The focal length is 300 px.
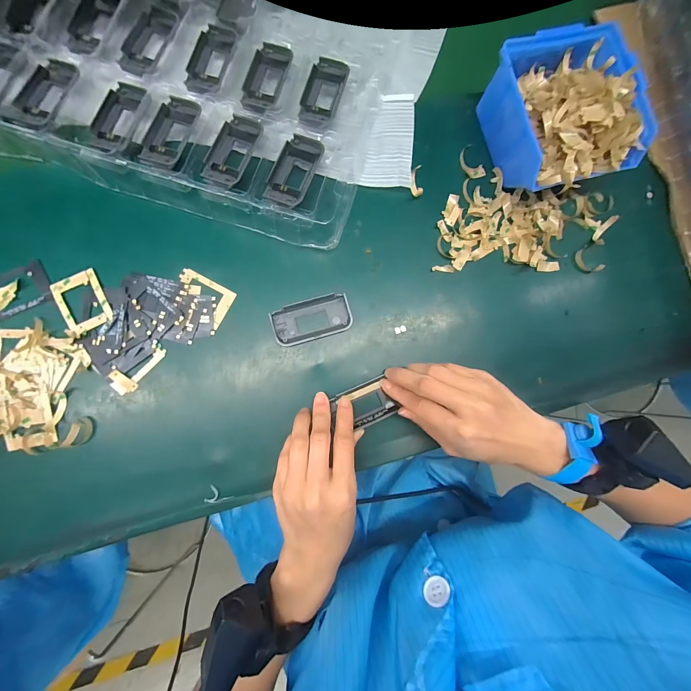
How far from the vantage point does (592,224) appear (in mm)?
340

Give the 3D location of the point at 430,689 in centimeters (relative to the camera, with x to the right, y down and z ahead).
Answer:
(4.8, 19.5, 17.3)

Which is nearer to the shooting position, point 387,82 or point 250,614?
point 250,614

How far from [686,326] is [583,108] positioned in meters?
0.268

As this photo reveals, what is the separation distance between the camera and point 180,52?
304 mm

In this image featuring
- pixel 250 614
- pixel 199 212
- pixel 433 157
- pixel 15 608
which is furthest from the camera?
pixel 15 608

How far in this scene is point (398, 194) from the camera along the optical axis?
0.320 meters

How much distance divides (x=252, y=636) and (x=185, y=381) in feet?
0.671

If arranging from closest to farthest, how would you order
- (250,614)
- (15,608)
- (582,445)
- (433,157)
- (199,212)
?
(250,614) → (582,445) → (199,212) → (433,157) → (15,608)

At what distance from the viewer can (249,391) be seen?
0.288 metres

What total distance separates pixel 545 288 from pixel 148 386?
0.416 metres

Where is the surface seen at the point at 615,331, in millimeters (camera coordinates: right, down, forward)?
(292, -15, 330)

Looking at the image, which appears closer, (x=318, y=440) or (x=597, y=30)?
(x=318, y=440)

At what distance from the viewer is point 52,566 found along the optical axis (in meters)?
0.423

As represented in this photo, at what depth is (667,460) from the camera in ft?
0.765

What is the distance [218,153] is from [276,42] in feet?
0.475

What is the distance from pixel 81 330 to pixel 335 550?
0.971 feet

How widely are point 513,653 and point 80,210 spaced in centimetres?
48.4

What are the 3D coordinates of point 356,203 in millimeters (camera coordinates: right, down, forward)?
(11, -145, 311)

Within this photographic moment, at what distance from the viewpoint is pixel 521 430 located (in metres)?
0.252

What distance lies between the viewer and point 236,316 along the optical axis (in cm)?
29.4

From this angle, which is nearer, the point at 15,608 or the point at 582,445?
the point at 582,445

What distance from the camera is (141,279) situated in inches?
11.23
